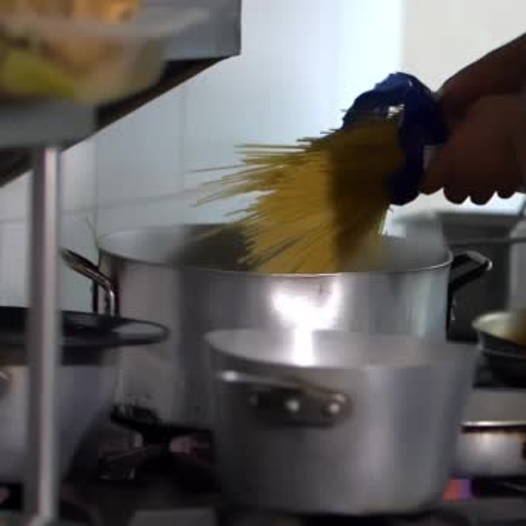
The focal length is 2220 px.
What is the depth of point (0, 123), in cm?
157.6
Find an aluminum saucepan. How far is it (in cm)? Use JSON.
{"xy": [248, 299], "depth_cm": 207.0}
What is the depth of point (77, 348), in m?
1.922
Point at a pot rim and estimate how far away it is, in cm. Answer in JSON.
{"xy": [249, 272], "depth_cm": 208.2}
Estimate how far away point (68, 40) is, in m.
1.586
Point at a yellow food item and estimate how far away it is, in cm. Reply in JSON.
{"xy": [317, 199], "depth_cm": 224.0}
